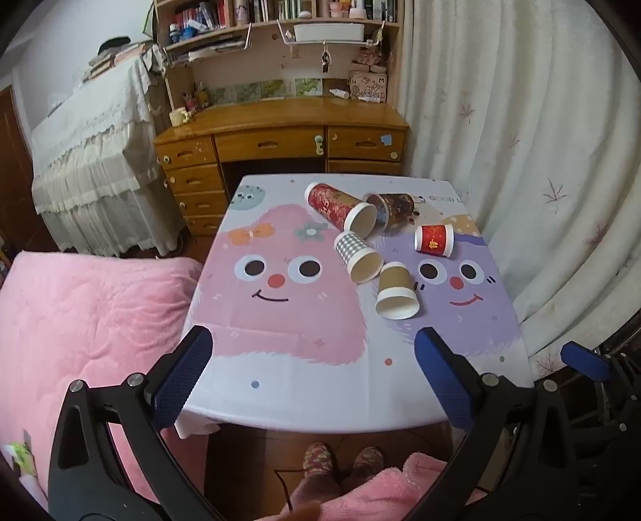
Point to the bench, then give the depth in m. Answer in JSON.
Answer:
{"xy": [305, 385], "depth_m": 0.361}

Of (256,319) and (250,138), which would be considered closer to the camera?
(256,319)

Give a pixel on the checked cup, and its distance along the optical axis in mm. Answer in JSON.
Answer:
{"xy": [357, 257], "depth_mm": 443}

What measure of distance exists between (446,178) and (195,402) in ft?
3.12

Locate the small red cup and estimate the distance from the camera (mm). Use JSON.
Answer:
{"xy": [434, 239], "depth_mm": 493}

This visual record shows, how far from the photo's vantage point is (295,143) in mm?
1046

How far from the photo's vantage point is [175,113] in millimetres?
1070

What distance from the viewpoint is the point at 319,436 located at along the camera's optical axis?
2.771ft

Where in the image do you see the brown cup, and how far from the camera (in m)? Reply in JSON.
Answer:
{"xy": [397, 291], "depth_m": 0.394}

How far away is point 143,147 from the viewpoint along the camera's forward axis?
1081 mm

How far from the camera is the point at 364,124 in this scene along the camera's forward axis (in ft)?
3.16

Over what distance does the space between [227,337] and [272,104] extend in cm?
134.1

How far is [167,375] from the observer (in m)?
0.07

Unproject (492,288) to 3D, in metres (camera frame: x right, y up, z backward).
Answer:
(0.413, -0.076, -0.457)

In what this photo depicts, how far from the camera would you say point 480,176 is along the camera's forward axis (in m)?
0.55

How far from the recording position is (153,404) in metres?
0.06

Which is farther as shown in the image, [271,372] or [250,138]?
[250,138]

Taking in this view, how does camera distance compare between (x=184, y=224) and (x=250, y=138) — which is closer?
(x=250, y=138)

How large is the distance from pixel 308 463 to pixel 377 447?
0.968 feet

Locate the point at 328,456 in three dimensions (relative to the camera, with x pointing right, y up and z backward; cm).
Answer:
(5.7, -80.1, -74.0)

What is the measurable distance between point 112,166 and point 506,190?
176.7 centimetres
